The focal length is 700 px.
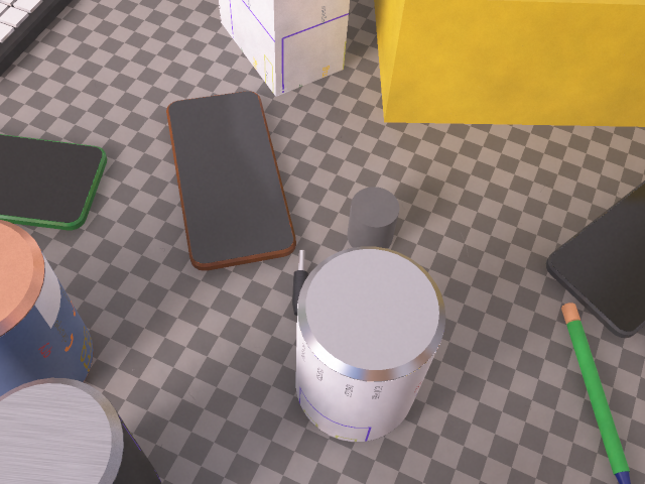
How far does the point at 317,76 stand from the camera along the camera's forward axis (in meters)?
0.57

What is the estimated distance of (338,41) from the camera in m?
0.55

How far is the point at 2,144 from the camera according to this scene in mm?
516

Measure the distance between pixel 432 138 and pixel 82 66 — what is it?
28.6 cm

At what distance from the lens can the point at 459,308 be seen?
47.1 centimetres

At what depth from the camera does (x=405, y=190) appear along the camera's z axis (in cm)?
52.0

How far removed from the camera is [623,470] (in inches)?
16.08

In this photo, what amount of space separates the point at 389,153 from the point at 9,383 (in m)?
0.30

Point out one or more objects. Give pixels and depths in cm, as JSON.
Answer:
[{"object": "cylinder", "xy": [373, 218], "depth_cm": 46.1}, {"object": "phone", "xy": [229, 182], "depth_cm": 50.7}]

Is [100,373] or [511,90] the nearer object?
[100,373]

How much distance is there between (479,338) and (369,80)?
237 mm

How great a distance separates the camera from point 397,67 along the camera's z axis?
502mm

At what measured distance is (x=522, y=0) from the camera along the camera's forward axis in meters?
0.45

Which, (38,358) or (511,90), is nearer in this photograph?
(38,358)

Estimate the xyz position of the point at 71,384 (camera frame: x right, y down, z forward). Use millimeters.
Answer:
(-109, 62, 308)

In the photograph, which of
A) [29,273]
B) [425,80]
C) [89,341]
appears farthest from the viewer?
[425,80]

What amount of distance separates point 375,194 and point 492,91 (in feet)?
0.44

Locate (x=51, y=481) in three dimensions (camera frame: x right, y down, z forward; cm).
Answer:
(-10.9, 9.6, 28.6)
